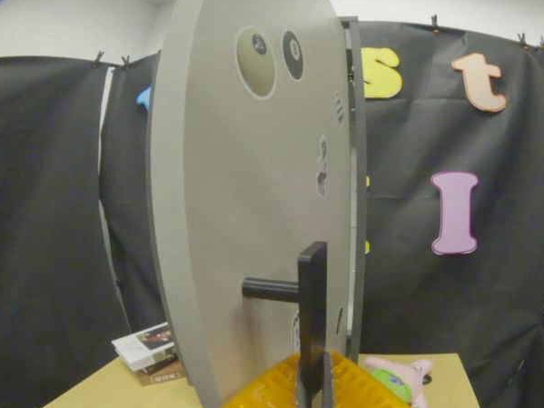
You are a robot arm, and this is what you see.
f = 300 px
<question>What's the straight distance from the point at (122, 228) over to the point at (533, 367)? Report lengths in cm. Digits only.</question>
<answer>173.2</answer>
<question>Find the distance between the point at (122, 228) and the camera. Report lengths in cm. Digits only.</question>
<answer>107.8</answer>
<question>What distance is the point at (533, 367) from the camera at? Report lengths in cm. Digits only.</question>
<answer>60.6</answer>
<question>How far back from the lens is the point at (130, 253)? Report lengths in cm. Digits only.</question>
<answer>106.7</answer>
